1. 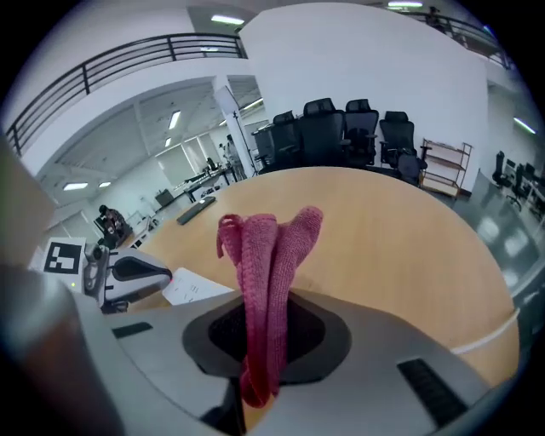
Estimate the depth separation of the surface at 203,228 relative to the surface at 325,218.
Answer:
Subtracting the depth of the surface at 325,218 from that of the surface at 203,228 gives 10.7 cm.
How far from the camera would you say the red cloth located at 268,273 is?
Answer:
The distance between the lens and the red cloth located at 268,273 is 8.0 cm.
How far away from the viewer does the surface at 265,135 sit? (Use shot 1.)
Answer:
From the lens, the surface at 265,135 is about 203.5 cm away.
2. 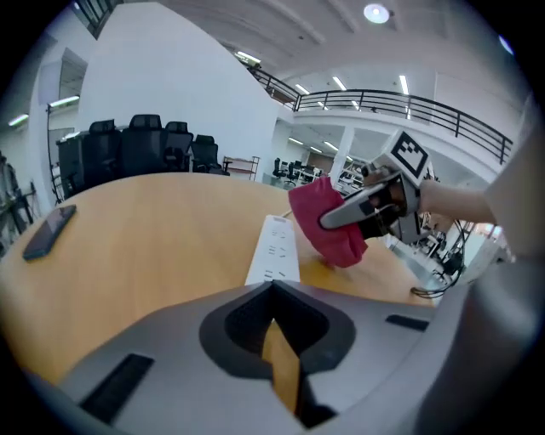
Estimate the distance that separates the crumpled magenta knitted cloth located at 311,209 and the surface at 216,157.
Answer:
Measured in 3D, the distance from the crumpled magenta knitted cloth located at 311,209 to the surface at 216,157 is 269.1 cm.
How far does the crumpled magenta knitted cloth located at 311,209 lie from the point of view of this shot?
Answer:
The crumpled magenta knitted cloth located at 311,209 appears at a camera distance of 19.4 cm.
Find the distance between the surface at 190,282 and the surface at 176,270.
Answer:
Straight-line distance, the surface at 190,282 to the surface at 176,270: 2.8 cm.
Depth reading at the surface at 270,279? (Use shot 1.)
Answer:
Relative to the camera, the surface at 270,279 sits at a depth of 8.1 cm.
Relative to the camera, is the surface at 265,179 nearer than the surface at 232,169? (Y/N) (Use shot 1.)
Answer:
Y
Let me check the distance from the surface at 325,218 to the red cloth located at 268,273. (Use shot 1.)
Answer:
The actual distance between the surface at 325,218 and the red cloth located at 268,273 is close to 19.2 cm.
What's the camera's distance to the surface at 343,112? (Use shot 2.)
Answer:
The estimated depth of the surface at 343,112 from the camera is 284.0 cm.
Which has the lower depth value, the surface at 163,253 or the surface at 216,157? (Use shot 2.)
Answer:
The nearer to the camera, of the surface at 163,253 and the surface at 216,157, is the surface at 163,253.
